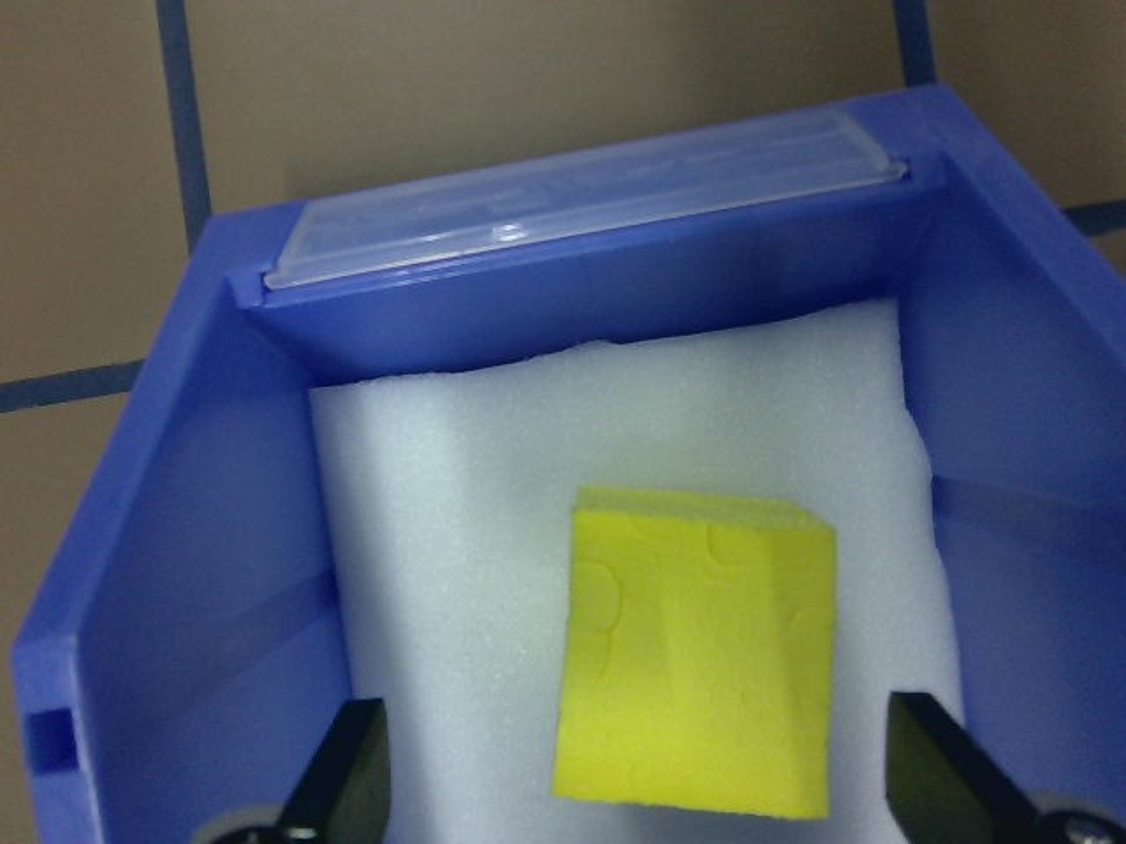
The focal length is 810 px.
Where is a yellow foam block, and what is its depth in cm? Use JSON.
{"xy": [697, 672], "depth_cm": 17.2}
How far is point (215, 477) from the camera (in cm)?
18.6
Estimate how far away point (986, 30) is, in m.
0.256
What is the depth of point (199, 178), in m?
0.274
